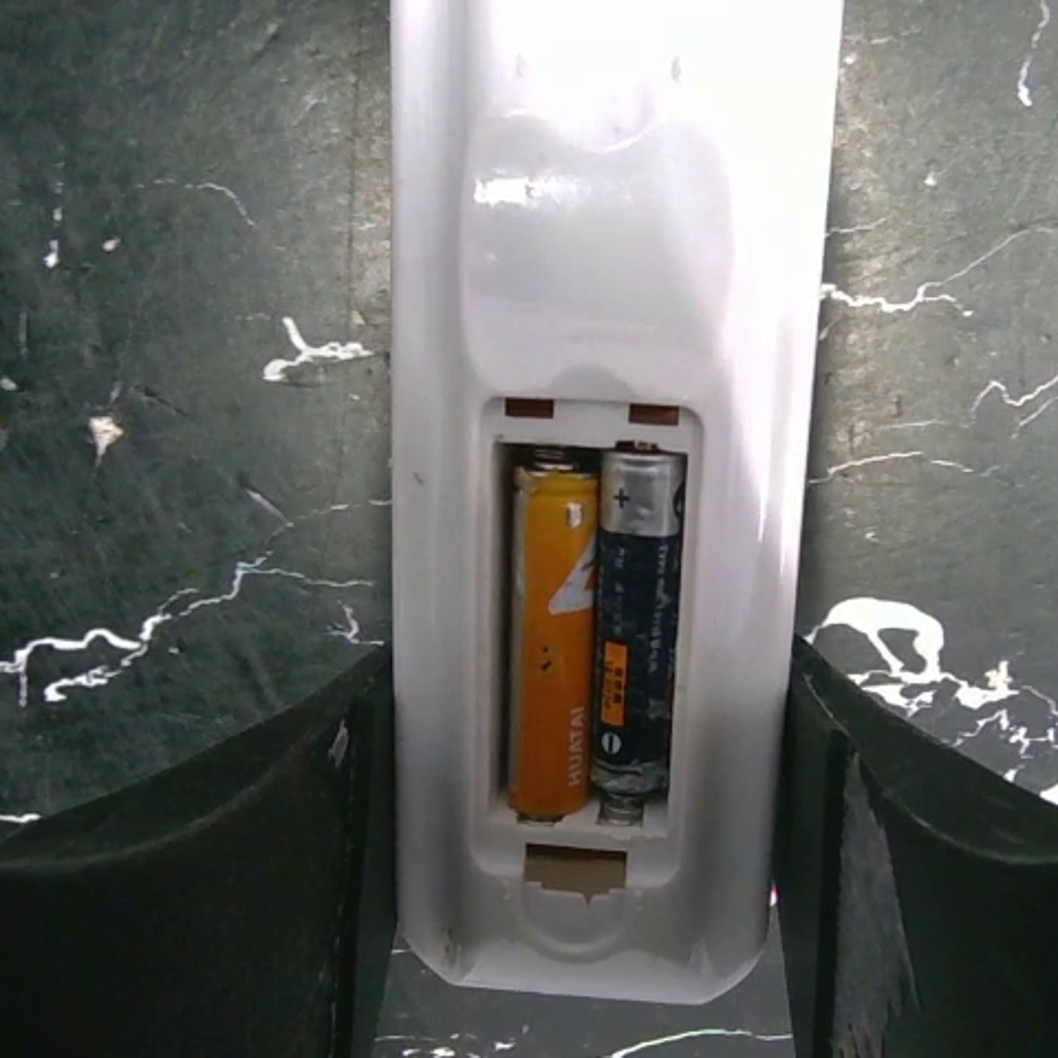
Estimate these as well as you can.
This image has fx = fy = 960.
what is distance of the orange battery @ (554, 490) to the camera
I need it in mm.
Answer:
113 mm
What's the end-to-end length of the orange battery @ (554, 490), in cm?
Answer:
4.7 cm
